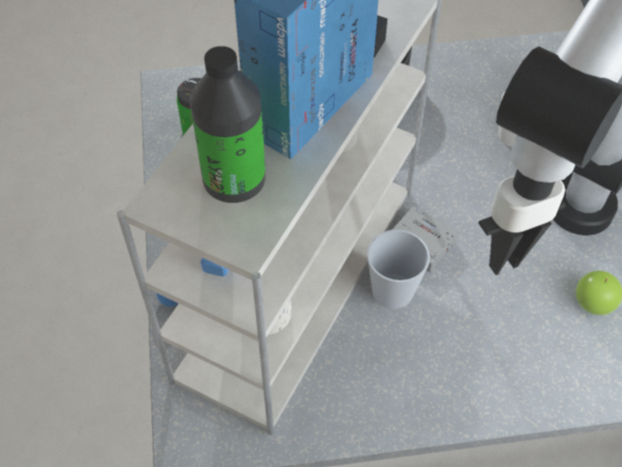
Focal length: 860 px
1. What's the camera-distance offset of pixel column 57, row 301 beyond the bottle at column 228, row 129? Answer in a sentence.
The additional distance from the camera to pixel column 57, row 301, beyond the bottle at column 228, row 129, is 1.4 meters.
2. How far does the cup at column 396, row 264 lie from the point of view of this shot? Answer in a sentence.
Looking through the camera, the cup at column 396, row 264 is about 1.3 meters away.
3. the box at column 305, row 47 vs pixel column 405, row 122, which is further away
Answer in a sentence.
As for the box at column 305, row 47 and pixel column 405, row 122, the farther away is pixel column 405, row 122.
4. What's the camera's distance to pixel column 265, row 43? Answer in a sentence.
The estimated depth of pixel column 265, row 43 from the camera is 0.8 meters.
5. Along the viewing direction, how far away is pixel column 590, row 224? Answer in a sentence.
The range from the camera to pixel column 590, row 224 is 1.4 meters.
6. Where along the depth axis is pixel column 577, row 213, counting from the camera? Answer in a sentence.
Measured from the camera, pixel column 577, row 213 is 1.4 meters away.
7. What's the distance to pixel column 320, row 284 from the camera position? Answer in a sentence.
The estimated depth of pixel column 320, row 284 from the camera is 1.2 meters.
